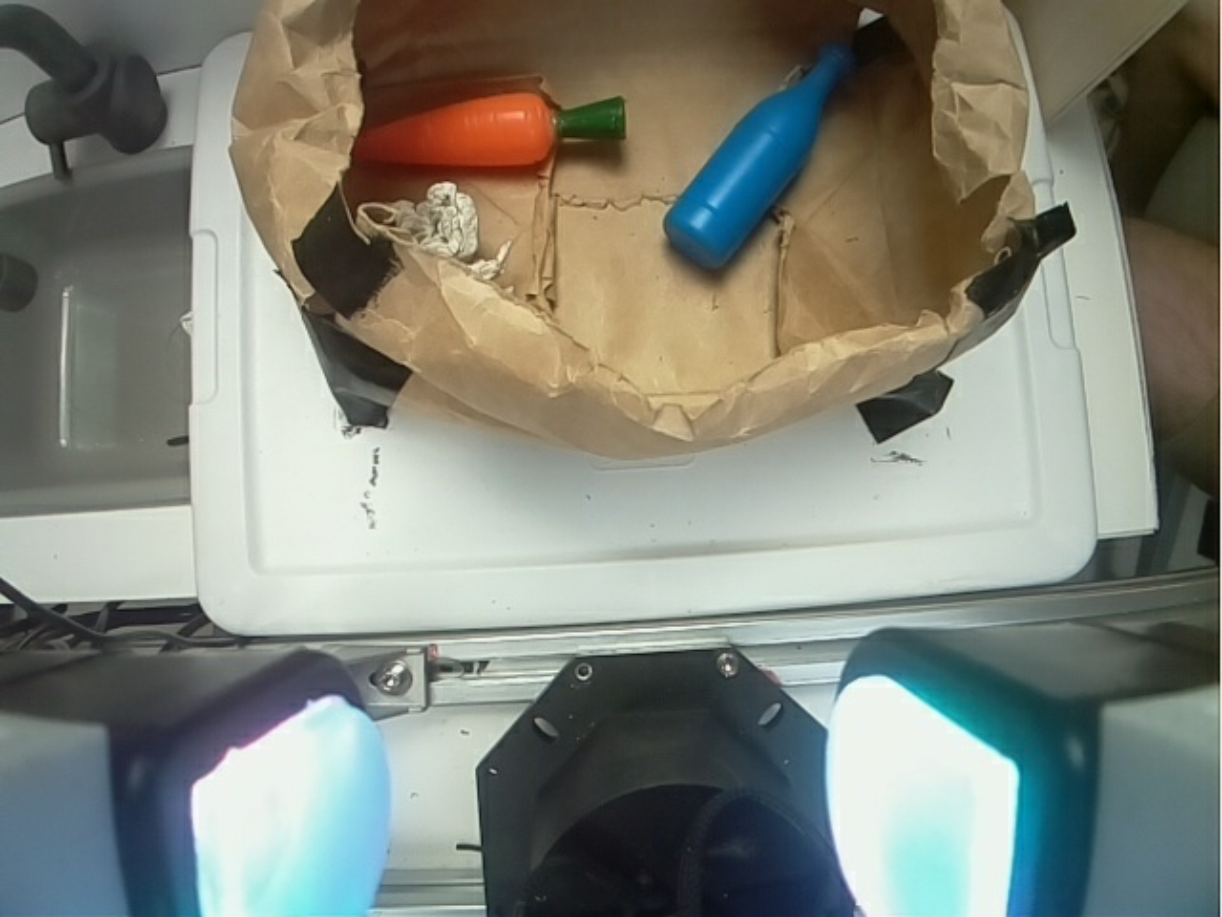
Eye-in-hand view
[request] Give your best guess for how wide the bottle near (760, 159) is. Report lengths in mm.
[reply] 34 millimeters
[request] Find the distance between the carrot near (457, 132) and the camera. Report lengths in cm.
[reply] 27.0 centimeters
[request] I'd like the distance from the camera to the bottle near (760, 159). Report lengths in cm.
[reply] 25.9 centimeters
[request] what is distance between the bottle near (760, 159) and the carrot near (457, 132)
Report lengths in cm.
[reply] 13.1 centimeters
